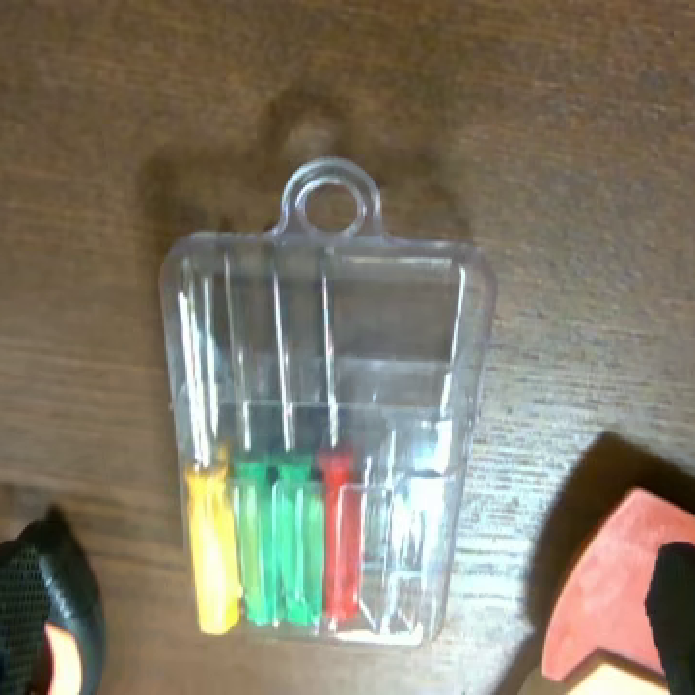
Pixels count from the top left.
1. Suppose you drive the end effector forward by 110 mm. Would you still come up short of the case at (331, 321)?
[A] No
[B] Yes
A
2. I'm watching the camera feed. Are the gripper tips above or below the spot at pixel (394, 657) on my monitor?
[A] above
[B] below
A
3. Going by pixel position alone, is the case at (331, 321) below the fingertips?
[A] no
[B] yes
A
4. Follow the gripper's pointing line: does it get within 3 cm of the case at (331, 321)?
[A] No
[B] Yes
B
